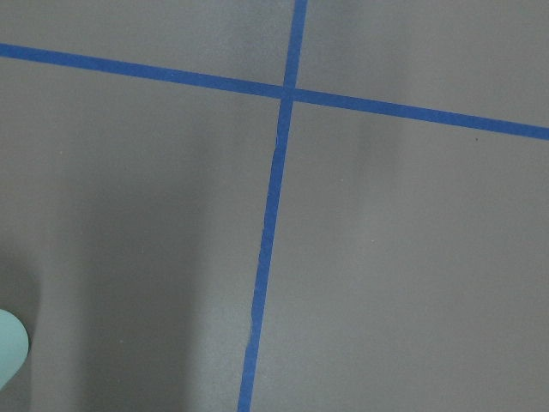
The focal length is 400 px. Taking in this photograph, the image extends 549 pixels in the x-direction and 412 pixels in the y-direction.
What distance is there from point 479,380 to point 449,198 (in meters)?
0.157

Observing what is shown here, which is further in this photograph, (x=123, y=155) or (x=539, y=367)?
(x=539, y=367)

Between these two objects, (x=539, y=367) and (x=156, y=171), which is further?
(x=539, y=367)

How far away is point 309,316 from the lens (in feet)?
1.066

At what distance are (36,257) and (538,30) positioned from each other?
0.450m

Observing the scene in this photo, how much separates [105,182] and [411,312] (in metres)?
0.271

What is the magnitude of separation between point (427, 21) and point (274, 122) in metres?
0.152

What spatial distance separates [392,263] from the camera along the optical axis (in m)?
0.328

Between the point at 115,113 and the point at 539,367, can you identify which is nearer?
the point at 115,113

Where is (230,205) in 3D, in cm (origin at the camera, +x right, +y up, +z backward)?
(-3.6, -0.1, -31.9)

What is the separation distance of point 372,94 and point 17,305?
33.0 centimetres

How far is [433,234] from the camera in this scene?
32.9 cm

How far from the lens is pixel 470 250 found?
331 millimetres

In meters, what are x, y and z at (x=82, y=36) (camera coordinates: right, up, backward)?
(-0.150, 0.132, -0.309)

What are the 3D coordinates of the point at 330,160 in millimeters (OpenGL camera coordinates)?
(46, 36, -323)

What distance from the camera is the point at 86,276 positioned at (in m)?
0.313

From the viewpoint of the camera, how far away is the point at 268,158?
0.320m

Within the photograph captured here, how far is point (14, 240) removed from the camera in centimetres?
31.0

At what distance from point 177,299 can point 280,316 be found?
84mm

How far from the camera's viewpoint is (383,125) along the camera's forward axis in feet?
1.065

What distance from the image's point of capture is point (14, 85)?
0.307 meters
